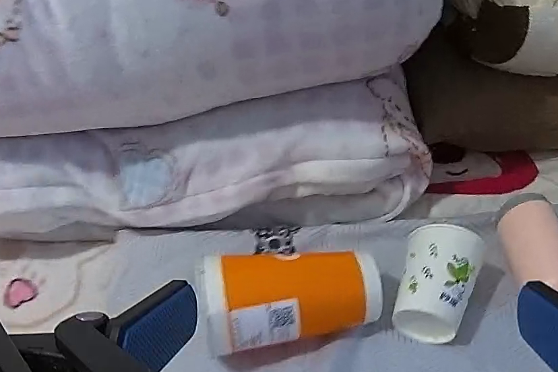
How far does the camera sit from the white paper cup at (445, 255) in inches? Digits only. 15.5
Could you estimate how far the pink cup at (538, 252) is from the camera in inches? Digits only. 16.1
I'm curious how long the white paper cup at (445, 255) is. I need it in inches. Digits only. 3.9
